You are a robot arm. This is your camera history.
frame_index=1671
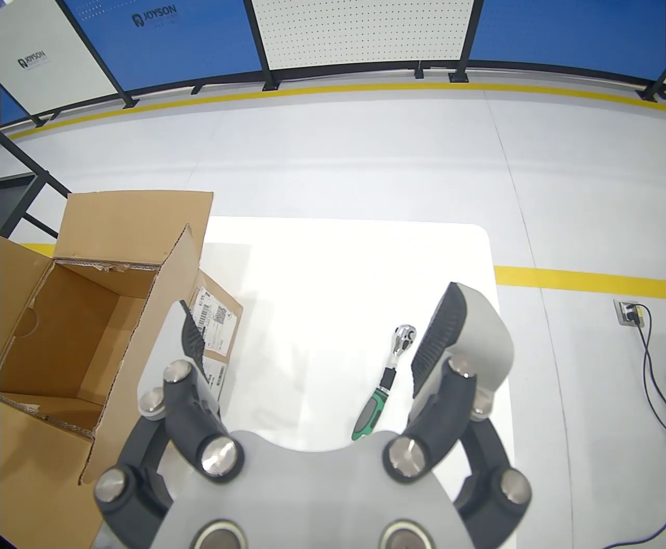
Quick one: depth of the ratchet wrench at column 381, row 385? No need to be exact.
0.4 metres
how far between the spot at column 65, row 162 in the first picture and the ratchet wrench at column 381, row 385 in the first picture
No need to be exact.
3.0 metres
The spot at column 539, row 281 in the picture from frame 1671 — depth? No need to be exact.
1.0 metres
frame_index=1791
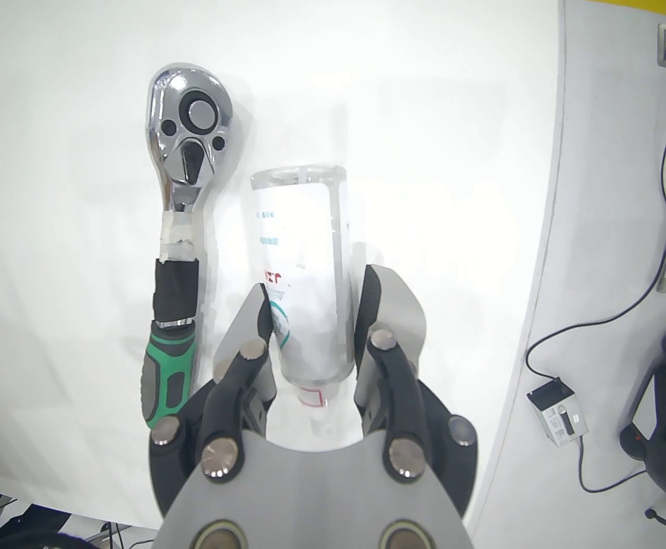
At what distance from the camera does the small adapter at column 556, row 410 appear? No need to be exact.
0.8 metres
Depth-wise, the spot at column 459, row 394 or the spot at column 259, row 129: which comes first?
The spot at column 259, row 129
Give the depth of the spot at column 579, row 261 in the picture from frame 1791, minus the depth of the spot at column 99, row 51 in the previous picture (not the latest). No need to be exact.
-1.2 metres
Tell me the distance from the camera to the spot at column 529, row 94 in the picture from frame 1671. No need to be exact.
1.6 metres
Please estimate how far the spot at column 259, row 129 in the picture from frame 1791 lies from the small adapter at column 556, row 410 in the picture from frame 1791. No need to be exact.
1.1 metres
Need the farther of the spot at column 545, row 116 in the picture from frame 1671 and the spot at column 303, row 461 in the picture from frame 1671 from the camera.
The spot at column 545, row 116 in the picture from frame 1671
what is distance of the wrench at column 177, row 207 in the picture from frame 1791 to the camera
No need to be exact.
0.1 metres
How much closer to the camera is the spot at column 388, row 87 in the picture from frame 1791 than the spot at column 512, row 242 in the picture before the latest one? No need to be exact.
1.0 metres
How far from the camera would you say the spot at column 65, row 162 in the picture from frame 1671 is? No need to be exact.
2.0 metres
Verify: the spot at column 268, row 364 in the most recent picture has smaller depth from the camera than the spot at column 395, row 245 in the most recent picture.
Yes
